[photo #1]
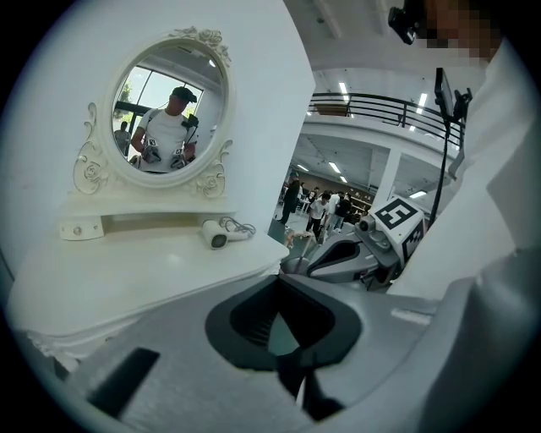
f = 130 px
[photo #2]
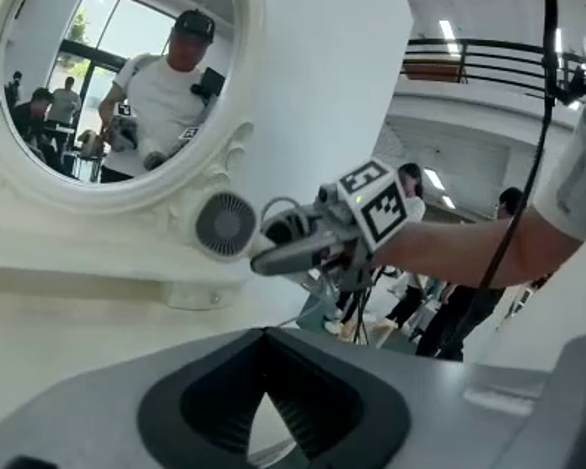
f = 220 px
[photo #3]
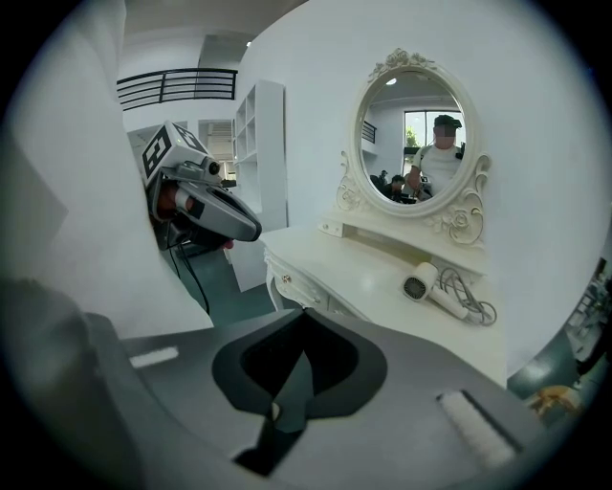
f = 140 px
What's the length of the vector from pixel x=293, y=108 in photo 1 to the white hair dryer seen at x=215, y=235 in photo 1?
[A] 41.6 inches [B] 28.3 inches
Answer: [A] 41.6 inches
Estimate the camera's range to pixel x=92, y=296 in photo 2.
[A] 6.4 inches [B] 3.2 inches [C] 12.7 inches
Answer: [C] 12.7 inches
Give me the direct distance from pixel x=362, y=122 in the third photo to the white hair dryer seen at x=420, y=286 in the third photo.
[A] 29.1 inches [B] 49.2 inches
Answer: [A] 29.1 inches
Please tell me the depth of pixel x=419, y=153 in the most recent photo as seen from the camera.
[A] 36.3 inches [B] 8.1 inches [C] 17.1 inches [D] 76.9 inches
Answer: [C] 17.1 inches
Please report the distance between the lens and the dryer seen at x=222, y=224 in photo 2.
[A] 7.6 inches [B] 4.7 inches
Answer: [A] 7.6 inches
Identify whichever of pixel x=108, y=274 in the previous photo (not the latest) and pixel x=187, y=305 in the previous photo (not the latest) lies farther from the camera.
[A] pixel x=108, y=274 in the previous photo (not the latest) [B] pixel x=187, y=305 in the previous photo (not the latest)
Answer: [B] pixel x=187, y=305 in the previous photo (not the latest)
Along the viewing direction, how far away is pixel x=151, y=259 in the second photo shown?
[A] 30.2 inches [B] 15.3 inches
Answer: [B] 15.3 inches
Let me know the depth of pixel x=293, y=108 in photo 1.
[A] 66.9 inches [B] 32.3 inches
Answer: [B] 32.3 inches
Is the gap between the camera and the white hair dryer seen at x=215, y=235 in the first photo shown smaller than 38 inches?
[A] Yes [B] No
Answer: [A] Yes
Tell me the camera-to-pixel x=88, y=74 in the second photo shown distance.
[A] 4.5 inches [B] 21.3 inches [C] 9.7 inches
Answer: [C] 9.7 inches
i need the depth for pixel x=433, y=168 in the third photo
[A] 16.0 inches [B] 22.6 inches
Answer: [A] 16.0 inches
